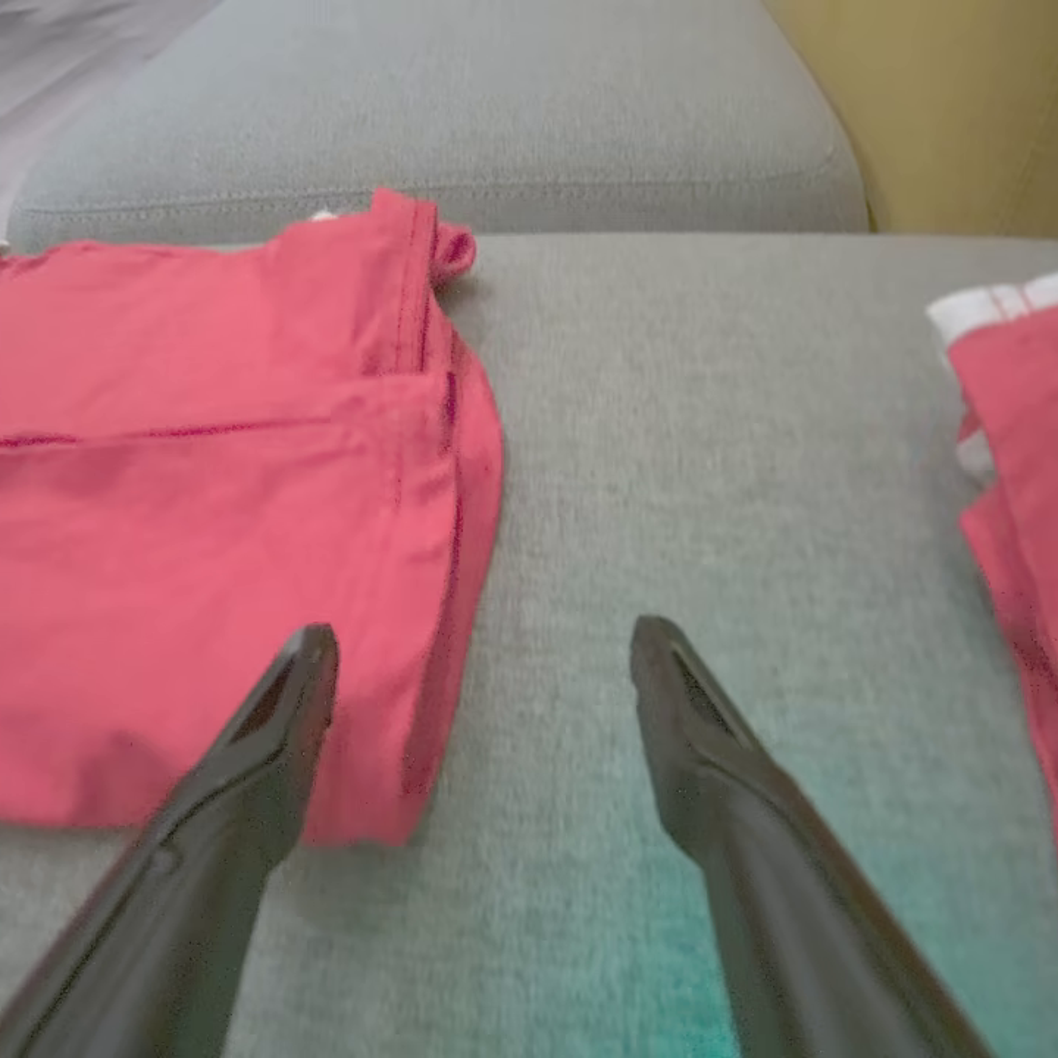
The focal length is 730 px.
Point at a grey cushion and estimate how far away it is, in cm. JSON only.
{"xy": [572, 115], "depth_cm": 40.5}
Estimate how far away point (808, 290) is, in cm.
22.4
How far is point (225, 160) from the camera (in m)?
0.422
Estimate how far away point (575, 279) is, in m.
0.235
